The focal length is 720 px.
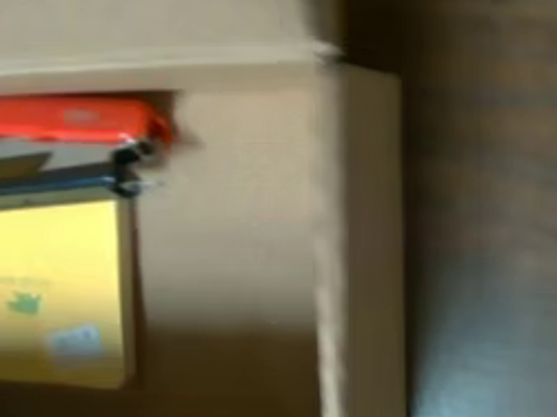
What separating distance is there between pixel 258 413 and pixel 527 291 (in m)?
0.106

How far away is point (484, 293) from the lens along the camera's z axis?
0.774 ft

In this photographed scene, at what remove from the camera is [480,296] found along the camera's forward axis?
0.776 ft

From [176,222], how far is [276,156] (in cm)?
4.4

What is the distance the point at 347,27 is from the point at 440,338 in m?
0.109

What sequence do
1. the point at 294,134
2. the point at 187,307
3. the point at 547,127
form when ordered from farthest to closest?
the point at 187,307 > the point at 294,134 > the point at 547,127

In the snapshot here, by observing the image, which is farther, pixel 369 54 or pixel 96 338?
pixel 96 338

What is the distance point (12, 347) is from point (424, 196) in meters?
0.161

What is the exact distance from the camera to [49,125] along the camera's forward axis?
0.796 feet

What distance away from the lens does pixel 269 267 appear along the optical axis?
0.829 ft

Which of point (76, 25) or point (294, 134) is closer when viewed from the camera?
point (76, 25)

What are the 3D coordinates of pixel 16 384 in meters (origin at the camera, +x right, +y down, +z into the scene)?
(-0.101, 0.069, 0.288)

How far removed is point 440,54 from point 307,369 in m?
0.117

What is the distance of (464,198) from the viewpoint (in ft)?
0.765

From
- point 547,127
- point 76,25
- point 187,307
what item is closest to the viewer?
point 76,25

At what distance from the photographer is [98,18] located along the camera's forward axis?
5.97 inches

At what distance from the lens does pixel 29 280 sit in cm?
26.7

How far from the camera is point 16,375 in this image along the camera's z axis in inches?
10.92

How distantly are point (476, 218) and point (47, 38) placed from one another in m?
0.143

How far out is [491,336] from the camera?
9.34 inches

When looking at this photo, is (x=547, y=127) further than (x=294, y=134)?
No

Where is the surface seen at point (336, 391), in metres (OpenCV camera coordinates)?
(0.013, 0.040, 0.157)

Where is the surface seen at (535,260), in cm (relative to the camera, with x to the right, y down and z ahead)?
(8.5, 1.7, 22.9)
